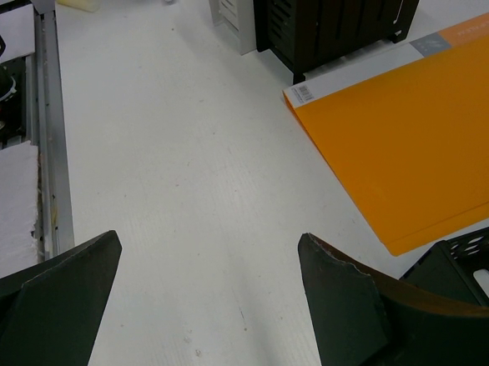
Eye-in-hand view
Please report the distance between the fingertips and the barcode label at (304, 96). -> ~33.7 cm
